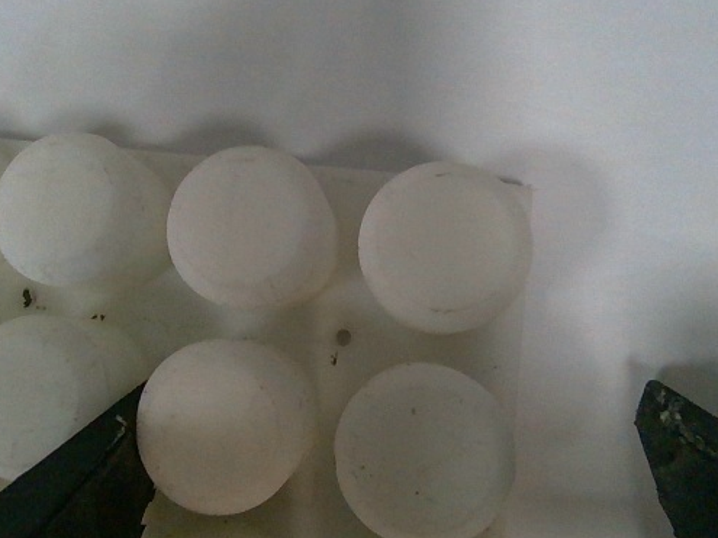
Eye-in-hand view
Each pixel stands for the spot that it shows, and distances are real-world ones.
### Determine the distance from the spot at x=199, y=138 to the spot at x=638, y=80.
0.090 meters.

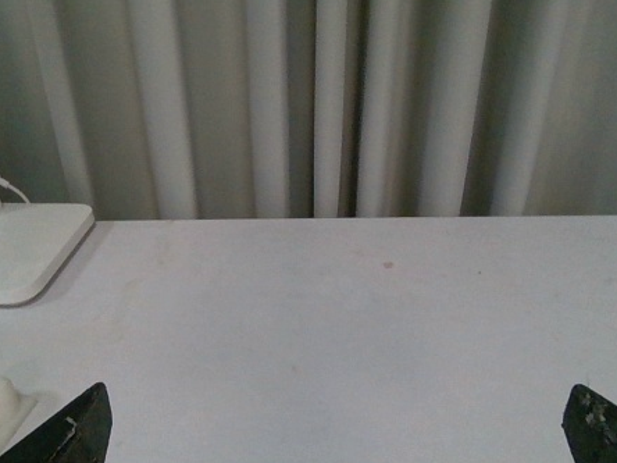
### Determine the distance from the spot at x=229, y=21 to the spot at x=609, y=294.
0.418 meters.

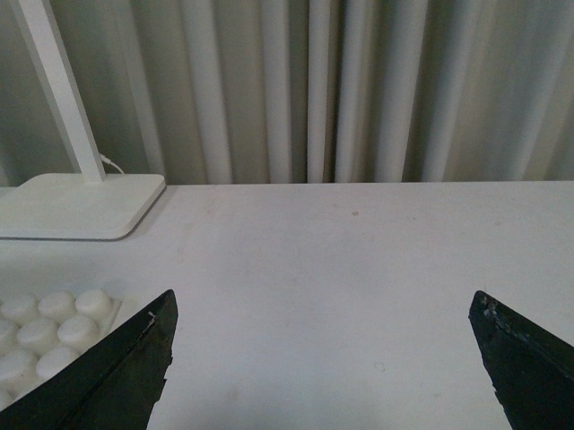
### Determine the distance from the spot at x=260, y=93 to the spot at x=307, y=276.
0.325 meters.

